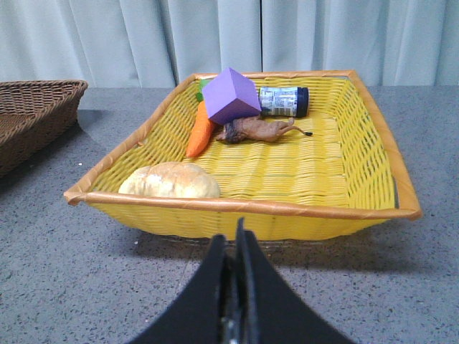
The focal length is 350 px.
Prompt: The yellow basket located at (x=335, y=182) won't move. To reach it, does the purple block located at (x=230, y=94) go up or down in the image?
Response: Down.

Prompt: Across the image, toward the purple block located at (x=230, y=94), which way does the yellow basket located at (x=335, y=182) need to go? Left or right?
Response: Left.

Prompt: In terms of width, is the purple block located at (x=230, y=94) smaller than 3.2 centimetres? Answer yes or no.
Response: No.

Prompt: Is the yellow basket located at (x=335, y=182) to the right of the carrot or to the left of it, in the image?
Response: Right.

Prompt: Is the carrot down or up from the yellow basket located at (x=335, y=182) as it appears in the image?
Response: Up.

